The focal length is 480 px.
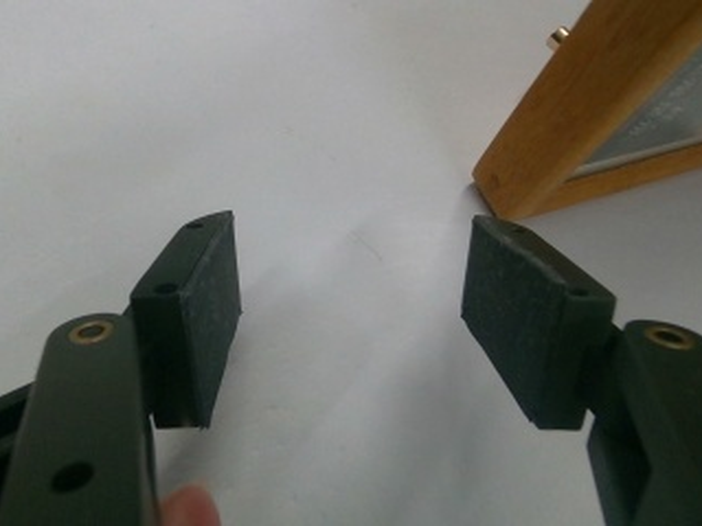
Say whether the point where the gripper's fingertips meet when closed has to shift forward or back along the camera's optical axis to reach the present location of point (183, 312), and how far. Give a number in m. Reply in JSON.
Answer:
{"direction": "back", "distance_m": 0.042}

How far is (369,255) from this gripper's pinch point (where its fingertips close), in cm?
3.0

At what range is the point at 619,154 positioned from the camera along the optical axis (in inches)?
5.94

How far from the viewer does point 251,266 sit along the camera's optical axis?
126mm

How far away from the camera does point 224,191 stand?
13.6cm

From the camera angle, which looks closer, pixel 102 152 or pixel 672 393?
pixel 672 393

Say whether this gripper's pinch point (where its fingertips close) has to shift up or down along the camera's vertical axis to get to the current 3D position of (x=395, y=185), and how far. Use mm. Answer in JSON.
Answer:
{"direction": "up", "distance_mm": 20}

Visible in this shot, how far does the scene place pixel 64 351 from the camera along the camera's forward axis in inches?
2.32

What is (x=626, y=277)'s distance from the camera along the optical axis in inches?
6.10

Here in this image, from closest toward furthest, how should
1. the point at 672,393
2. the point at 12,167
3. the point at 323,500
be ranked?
the point at 672,393 → the point at 323,500 → the point at 12,167

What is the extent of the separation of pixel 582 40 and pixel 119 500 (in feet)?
0.413

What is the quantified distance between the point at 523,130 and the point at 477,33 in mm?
91

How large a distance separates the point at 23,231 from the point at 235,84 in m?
0.081

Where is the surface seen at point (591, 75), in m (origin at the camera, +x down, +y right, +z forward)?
(-0.043, 0.055, 0.113)

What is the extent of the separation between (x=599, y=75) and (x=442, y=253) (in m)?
0.059

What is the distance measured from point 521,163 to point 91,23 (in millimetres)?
149

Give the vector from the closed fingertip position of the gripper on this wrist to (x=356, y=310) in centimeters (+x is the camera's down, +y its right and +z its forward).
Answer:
(1.7, 0.4, 2.0)

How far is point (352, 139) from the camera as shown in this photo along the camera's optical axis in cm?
15.8

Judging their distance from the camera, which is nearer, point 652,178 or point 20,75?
point 20,75

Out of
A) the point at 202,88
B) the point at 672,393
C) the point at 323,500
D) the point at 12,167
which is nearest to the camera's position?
the point at 672,393

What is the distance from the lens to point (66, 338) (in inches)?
2.42

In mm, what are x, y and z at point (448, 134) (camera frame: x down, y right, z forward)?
(-45, 34, 170)

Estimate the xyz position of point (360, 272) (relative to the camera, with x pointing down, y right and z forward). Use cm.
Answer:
(0.3, 0.2, 13.4)

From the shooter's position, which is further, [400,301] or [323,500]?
[400,301]

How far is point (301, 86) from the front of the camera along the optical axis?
16.5 centimetres

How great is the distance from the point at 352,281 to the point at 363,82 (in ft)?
0.269

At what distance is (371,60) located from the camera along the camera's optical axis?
180mm
